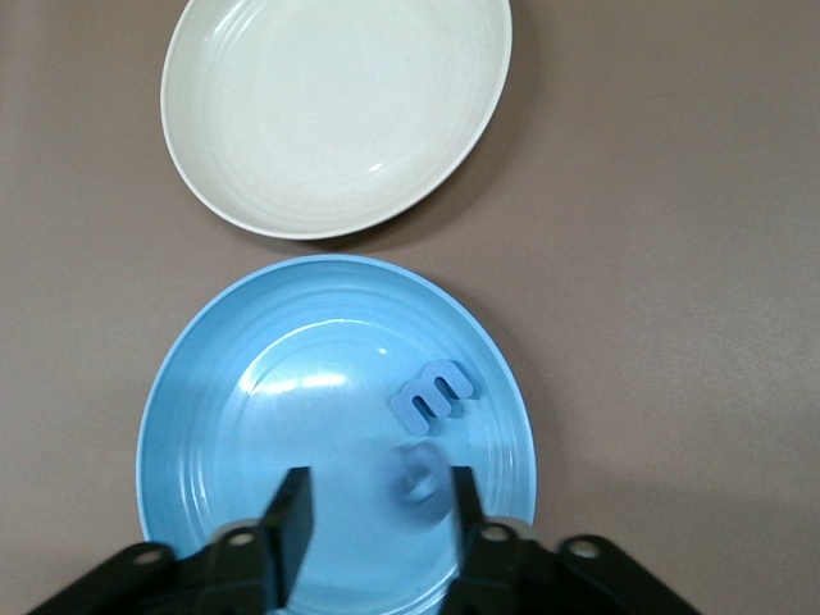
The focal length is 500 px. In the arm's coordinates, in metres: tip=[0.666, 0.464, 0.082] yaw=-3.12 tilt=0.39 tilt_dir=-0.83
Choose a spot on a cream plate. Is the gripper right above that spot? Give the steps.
Cream plate: pixel (333, 115)
Going straight down, the gripper lands at: (426, 462)
Gap right in the image ~ -0.049 m
Gap up in the image ~ 0.184 m
Image right, in the arm's axes = (cos(yaw), sin(yaw)) = (cos(-3.12), sin(-3.12)) = (-1.000, -0.022)
Image up, in the arm's axes = (-sin(yaw), cos(yaw)) = (0.022, -1.000)
Move = gap right * image right + gap up * image up = -0.049 * (-1.000, -0.022) + 0.184 * (0.022, -1.000) = (0.053, -0.183) m
New position = tip + move = (0.666, 0.464) + (0.053, -0.183) = (0.719, 0.281) m
Distance to move = sqrt(0.053**2 + (-0.183)**2) = 0.191 m
Lined up (within 0.02 m)? 0.191 >= 0.02, so no
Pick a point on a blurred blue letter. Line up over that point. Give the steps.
Blurred blue letter: pixel (417, 481)
Going straight down, the gripper lands at: (426, 462)
Gap right in the image ~ -0.005 m
Gap up in the image ~ -0.009 m
Image right, in the arm's axes = (cos(yaw), sin(yaw)) = (cos(-3.12), sin(-3.12)) = (-1.000, -0.022)
Image up, in the arm's axes = (-sin(yaw), cos(yaw)) = (0.022, -1.000)
Move = gap right * image right + gap up * image up = -0.005 * (-1.000, -0.022) + (-0.009) * (0.022, -1.000) = (0.005, 0.009) m
New position = tip + move = (0.666, 0.464) + (0.005, 0.009) = (0.671, 0.473) m
Distance to move = sqrt(0.005**2 + 0.009**2) = 0.010 m
Lined up to begin with (within 0.02 m)? 0.010 < 0.02, so yes
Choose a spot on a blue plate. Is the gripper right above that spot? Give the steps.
Blue plate: pixel (256, 385)
Going straight down, the gripper lands at: (426, 462)
Gap right in the image ~ -0.090 m
Gap up in the image ~ 0.037 m
Image right, in the arm's axes = (cos(yaw), sin(yaw)) = (cos(-3.12), sin(-3.12)) = (-1.000, -0.022)
Image up, in the arm's axes = (-sin(yaw), cos(yaw)) = (0.022, -1.000)
Move = gap right * image right + gap up * image up = -0.090 * (-1.000, -0.022) + 0.037 * (0.022, -1.000) = (0.091, -0.035) m
New position = tip + move = (0.666, 0.464) + (0.091, -0.035) = (0.757, 0.429) m
Distance to move = sqrt(0.091**2 + (-0.035)**2) = 0.097 m
Lined up (within 0.02 m)? 0.097 >= 0.02, so no
